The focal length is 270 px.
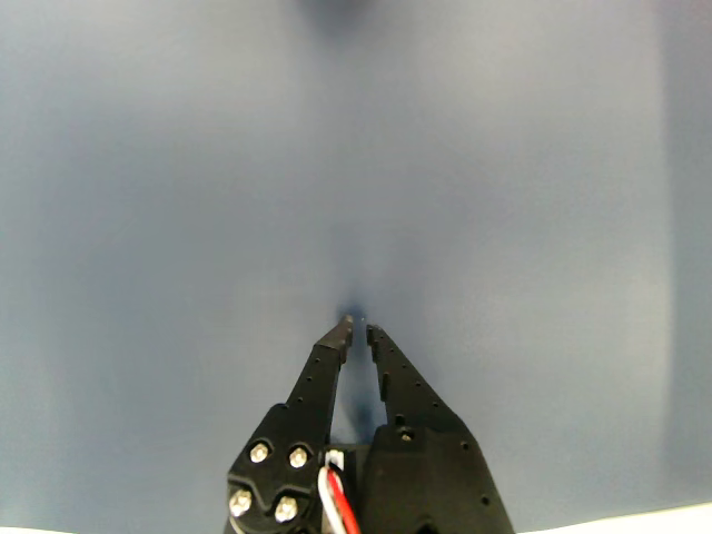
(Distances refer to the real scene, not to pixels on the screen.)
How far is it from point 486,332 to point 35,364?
265 millimetres

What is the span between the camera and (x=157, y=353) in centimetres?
15.6

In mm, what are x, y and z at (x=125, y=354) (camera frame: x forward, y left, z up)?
(157, 129, -51)

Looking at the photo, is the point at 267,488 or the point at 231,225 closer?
the point at 267,488

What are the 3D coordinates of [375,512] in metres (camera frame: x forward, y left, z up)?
(0.063, -0.006, -0.057)

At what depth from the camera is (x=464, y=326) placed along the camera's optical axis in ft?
0.486

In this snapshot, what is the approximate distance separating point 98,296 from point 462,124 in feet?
0.746

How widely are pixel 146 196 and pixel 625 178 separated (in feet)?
0.865

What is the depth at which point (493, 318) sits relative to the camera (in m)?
0.147

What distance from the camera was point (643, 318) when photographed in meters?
0.144

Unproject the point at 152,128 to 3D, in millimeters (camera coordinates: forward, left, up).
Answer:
(155, 112, 79)

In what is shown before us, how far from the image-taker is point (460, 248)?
148 millimetres

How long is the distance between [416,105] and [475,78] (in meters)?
0.034

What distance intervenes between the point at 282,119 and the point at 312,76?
2.9cm

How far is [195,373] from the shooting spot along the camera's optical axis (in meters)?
0.155

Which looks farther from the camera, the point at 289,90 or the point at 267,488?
the point at 289,90

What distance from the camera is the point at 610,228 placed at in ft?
0.472

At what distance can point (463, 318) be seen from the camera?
148 mm

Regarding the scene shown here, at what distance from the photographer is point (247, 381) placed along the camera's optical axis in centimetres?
15.4

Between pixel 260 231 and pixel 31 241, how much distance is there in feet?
0.461
